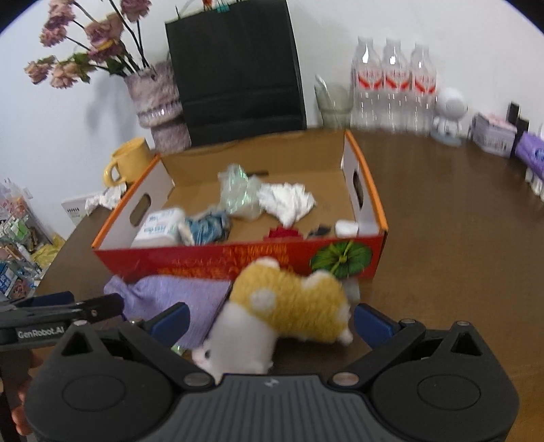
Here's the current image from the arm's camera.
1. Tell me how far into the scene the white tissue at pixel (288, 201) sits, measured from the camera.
The white tissue at pixel (288, 201) sits about 30.4 centimeters away.
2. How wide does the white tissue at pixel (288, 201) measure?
roughly 6.0 centimeters
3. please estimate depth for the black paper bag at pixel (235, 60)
I'd say 38.9 centimeters.
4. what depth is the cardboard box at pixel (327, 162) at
Roughly 39.4 centimeters from the viewpoint.
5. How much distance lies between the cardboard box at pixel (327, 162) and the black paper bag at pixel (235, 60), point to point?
Looks like 27.2 centimeters.
